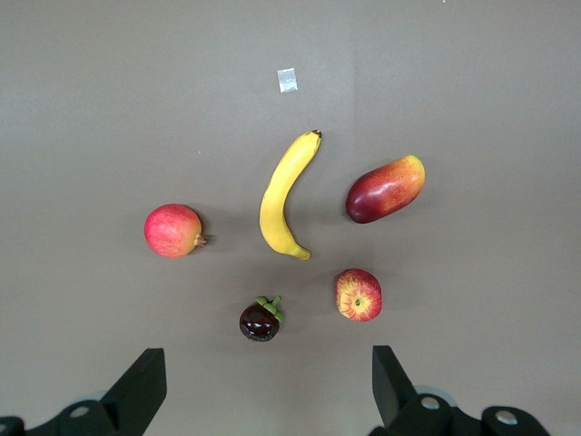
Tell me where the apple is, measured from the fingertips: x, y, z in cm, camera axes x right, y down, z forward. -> (10.3, 4.0, 33.1)
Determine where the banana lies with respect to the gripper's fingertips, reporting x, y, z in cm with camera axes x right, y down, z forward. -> (-0.3, -10.0, 32.8)
